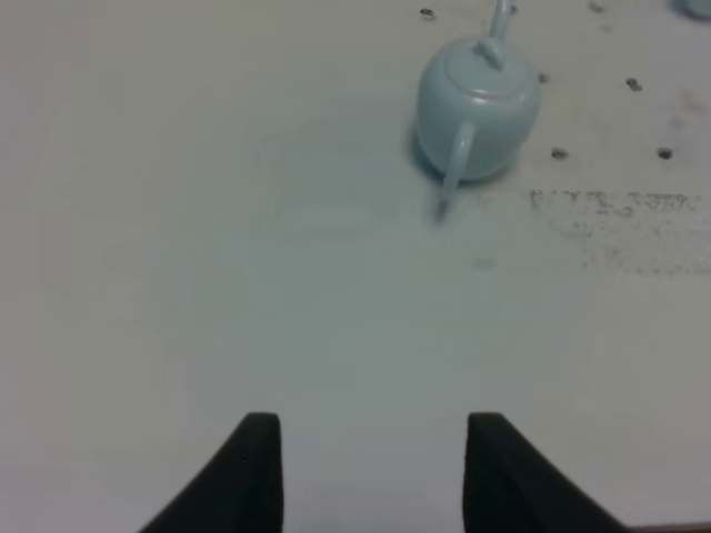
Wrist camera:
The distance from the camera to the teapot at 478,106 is 0.353 m.
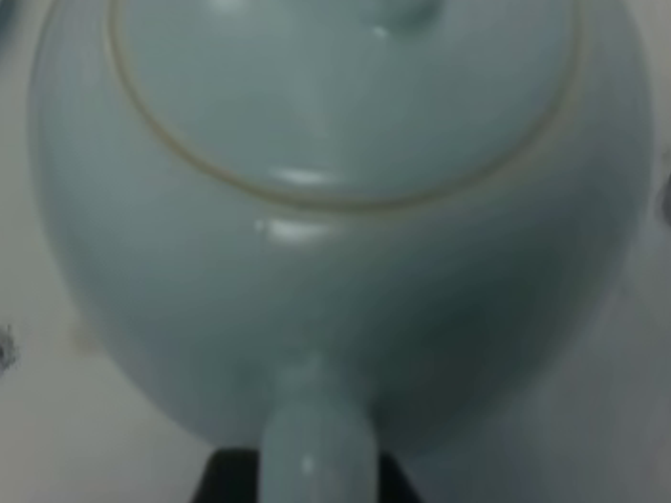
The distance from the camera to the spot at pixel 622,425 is 0.209 m.
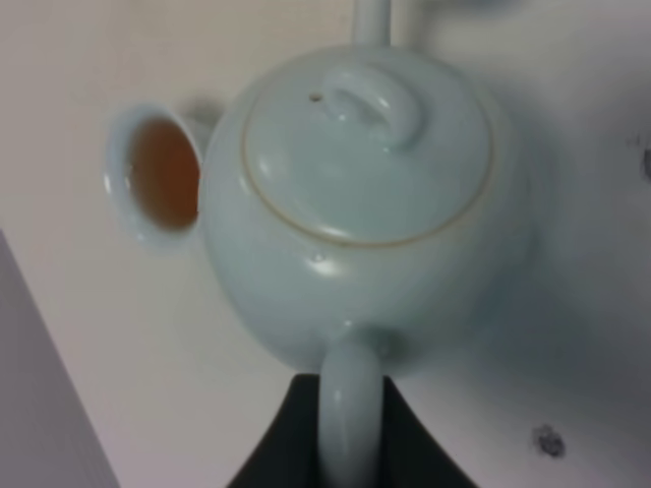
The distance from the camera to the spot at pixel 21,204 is 0.374 m.
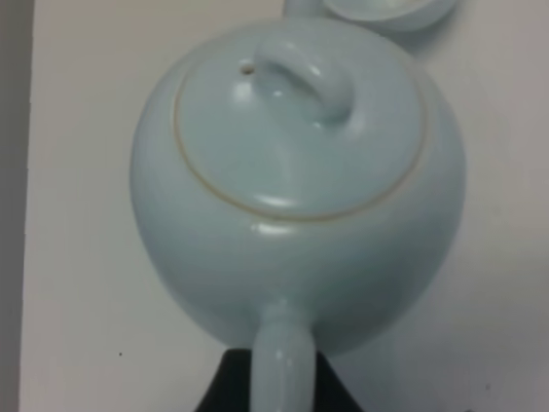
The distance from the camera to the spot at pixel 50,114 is 0.306 m.
